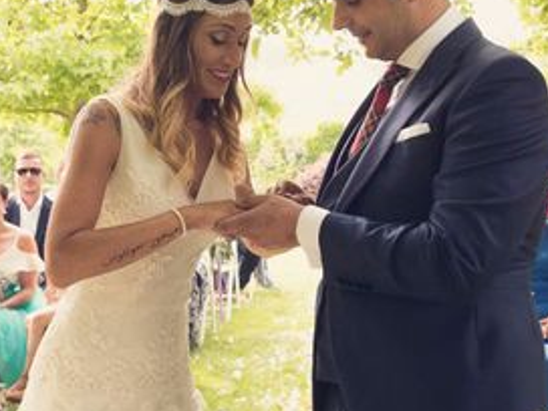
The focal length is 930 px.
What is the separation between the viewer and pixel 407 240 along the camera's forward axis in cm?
178

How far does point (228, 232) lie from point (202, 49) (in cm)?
48

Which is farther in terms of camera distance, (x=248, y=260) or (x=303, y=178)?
(x=248, y=260)

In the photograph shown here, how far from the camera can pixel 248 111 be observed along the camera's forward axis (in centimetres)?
256

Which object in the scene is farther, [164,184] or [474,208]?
[164,184]

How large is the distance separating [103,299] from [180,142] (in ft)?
1.46

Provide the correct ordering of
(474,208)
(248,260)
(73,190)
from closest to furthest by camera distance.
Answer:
(474,208)
(73,190)
(248,260)

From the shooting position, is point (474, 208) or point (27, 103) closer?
point (474, 208)

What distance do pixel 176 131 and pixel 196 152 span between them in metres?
0.12

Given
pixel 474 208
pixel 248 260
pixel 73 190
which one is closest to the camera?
pixel 474 208

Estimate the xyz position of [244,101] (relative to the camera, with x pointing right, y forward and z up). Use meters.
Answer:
(-0.08, 2.56, 0.28)

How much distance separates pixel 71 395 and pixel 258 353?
21.0ft

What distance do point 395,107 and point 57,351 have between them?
1066mm

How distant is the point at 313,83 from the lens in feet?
40.2

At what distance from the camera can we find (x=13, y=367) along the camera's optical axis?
18.9 feet

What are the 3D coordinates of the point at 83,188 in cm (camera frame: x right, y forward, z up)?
(-46, 222, 4)

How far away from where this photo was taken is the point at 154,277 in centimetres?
235

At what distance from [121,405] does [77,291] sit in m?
0.32

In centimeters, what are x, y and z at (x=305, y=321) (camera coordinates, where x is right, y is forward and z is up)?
(35, 1060, -132)

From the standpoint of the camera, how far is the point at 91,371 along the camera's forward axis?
7.64 ft

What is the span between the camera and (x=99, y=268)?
220 cm

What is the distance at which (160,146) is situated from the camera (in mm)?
2299

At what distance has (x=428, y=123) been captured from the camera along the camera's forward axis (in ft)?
6.14
